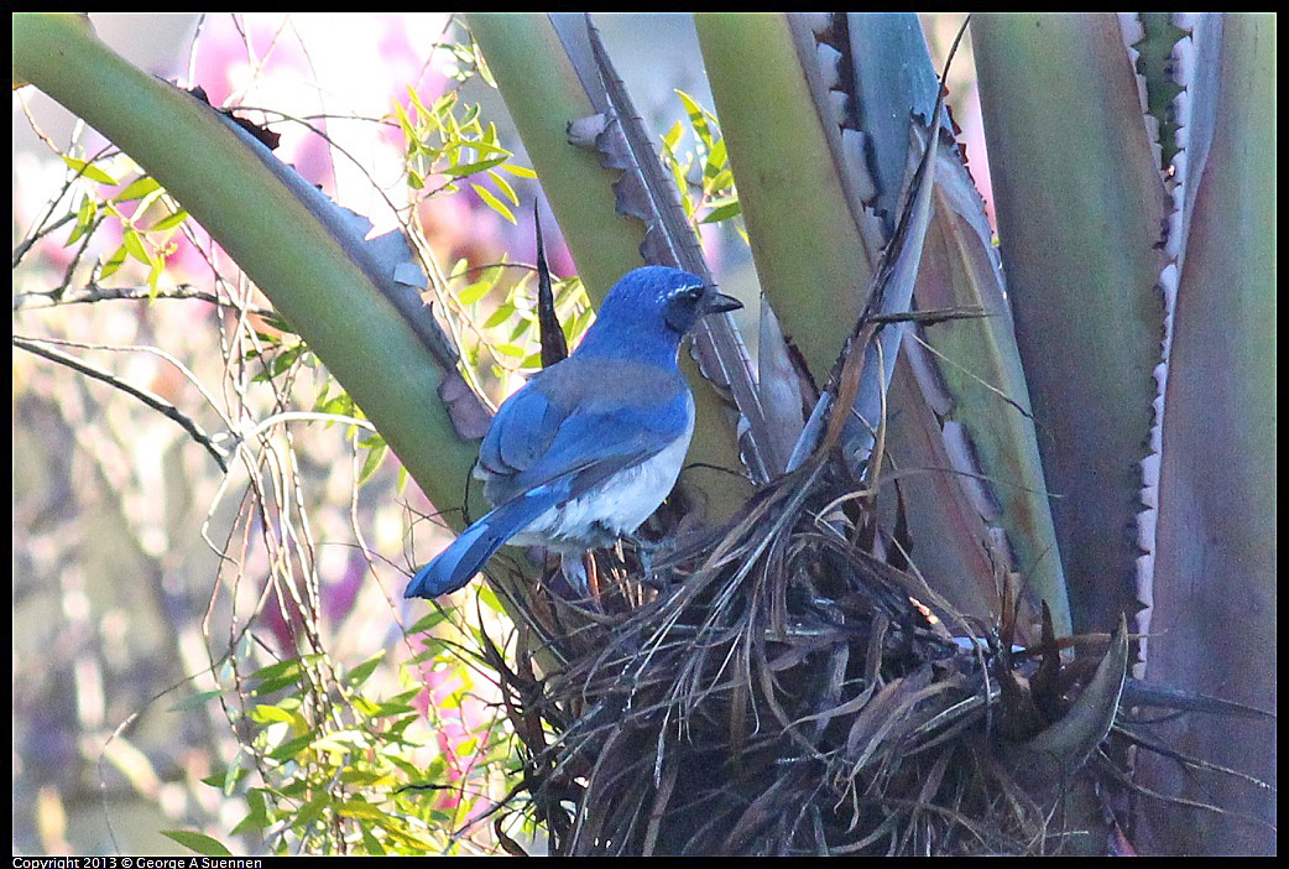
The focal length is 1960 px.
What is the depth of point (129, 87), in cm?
103.7
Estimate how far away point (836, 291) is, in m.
1.044
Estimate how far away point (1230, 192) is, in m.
1.033
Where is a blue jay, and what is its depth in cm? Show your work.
Pixel: (588, 433)
Endpoints: (436, 596), (702, 281)
Span in pixels = √((702 − 436)² + (596 − 281)²) = 412 px
Actual span ≈ 23.5 cm
Distance = focal length × actual span ÷ span in pixels = 1960 × 23.5 ÷ 412 = 111.8 cm
